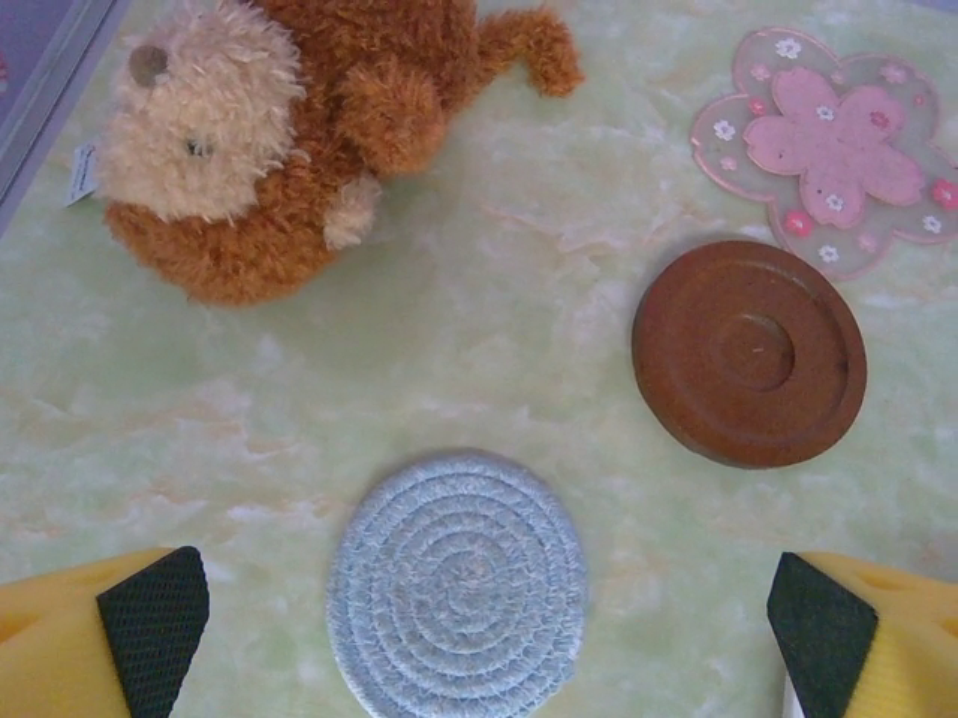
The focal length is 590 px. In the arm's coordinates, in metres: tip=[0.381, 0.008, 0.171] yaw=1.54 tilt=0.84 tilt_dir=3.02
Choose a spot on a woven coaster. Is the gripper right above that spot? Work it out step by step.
Woven coaster: at (457, 585)
Spot straight below the gripper: (447, 549)
Error right in the image ≈ 0.004 m
Error up in the image ≈ -0.014 m
Image right, in the arm's axes = (cos(yaw), sin(yaw)) = (cos(1.54), sin(1.54)) = (0.031, 1.000)
Image up, in the arm's axes = (-sin(yaw), cos(yaw)) = (-1.000, 0.031)
Move = error right × image right + error up × image up = 0.004 × (0.031, 1.000) + (-0.014) × (-1.000, 0.031) = (0.014, 0.004) m
New position = tip + move = (0.381, 0.008) + (0.014, 0.004) = (0.395, 0.012) m
Distance to move = √(0.014² + 0.004²) = 0.015 m
Lined up (within 0.02 m)? 0.015 < 0.02, so yes
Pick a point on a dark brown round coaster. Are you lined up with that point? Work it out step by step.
Dark brown round coaster: at (749, 352)
Spot straight below the gripper: (447, 549)
Error right in the image ≈ 0.138 m
Error up in the image ≈ 0.090 m
Image right, in the arm's axes = (cos(yaw), sin(yaw)) = (cos(1.54), sin(1.54)) = (0.031, 1.000)
Image up, in the arm's axes = (-sin(yaw), cos(yaw)) = (-1.000, 0.031)
Move = error right × image right + error up × image up = 0.138 × (0.031, 1.000) + 0.090 × (-1.000, 0.031) = (-0.086, 0.141) m
New position = tip + move = (0.381, 0.008) + (-0.086, 0.141) = (0.295, 0.149) m
Distance to move = √((-0.086)² + 0.141²) = 0.165 m
Lined up (within 0.02 m)? 0.165 ≥ 0.02, so no
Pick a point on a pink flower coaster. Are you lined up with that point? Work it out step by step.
Pink flower coaster: at (831, 150)
Spot straight below the gripper: (447, 549)
Error right in the image ≈ 0.202 m
Error up in the image ≈ 0.210 m
Image right, in the arm's axes = (cos(yaw), sin(yaw)) = (cos(1.54), sin(1.54)) = (0.031, 1.000)
Image up, in the arm's axes = (-sin(yaw), cos(yaw)) = (-1.000, 0.031)
Move = error right × image right + error up × image up = 0.202 × (0.031, 1.000) + 0.210 × (-1.000, 0.031) = (-0.204, 0.209) m
New position = tip + move = (0.381, 0.008) + (-0.204, 0.209) = (0.177, 0.217) m
Distance to move = √((-0.204)² + 0.209²) = 0.292 m
Lined up (within 0.02 m)? 0.292 ≥ 0.02, so no
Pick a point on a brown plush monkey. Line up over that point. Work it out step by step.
Brown plush monkey: at (256, 135)
Spot straight below the gripper: (447, 549)
Error right in the image ≈ -0.072 m
Error up in the image ≈ 0.129 m
Image right, in the arm's axes = (cos(yaw), sin(yaw)) = (cos(1.54), sin(1.54)) = (0.031, 1.000)
Image up, in the arm's axes = (-sin(yaw), cos(yaw)) = (-1.000, 0.031)
Move = error right × image right + error up × image up = -0.072 × (0.031, 1.000) + 0.129 × (-1.000, 0.031) = (-0.131, -0.068) m
New position = tip + move = (0.381, 0.008) + (-0.131, -0.068) = (0.250, -0.060) m
Distance to move = √((-0.131)² + (-0.068)²) = 0.148 m
Lined up to begin with (within 0.02 m)? 0.148 ≥ 0.02, so no
